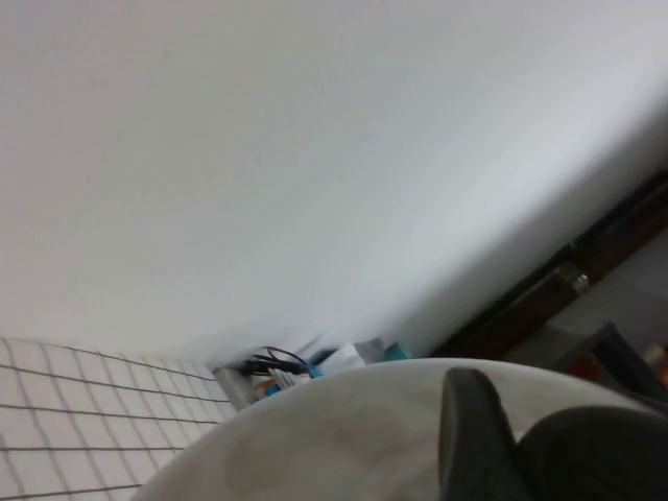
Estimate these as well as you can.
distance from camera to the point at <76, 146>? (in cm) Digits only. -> 42.0
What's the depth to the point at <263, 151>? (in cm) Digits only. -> 54.7
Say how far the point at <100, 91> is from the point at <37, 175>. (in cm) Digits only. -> 7.5
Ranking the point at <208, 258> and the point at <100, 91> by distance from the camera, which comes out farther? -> point at <208, 258>
